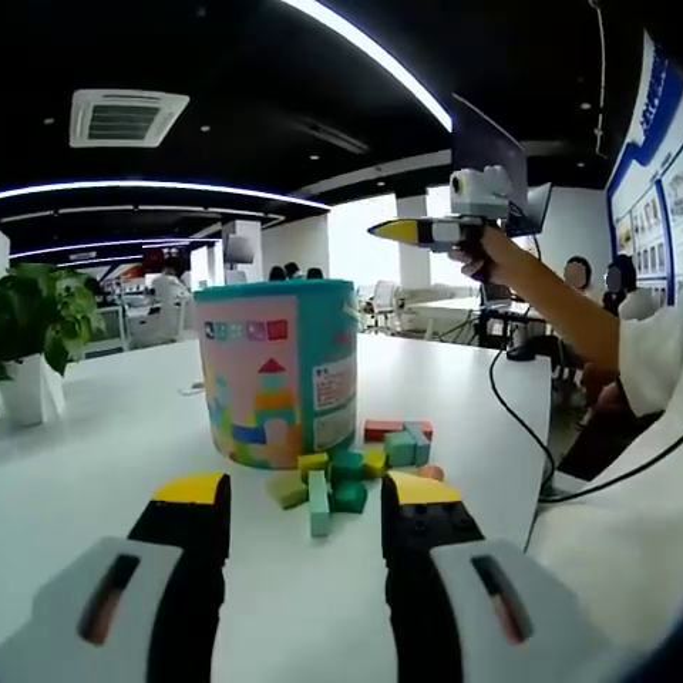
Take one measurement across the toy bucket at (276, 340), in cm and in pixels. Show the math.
Actual size ≈ 16.8 cm
Opposite edges: (206, 380), (354, 368)
Size in pixels = √((354 − 206)² + (380 − 368)²) = 148 px
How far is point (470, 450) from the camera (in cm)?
31.4
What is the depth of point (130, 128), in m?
1.802
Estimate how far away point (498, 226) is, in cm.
30.1
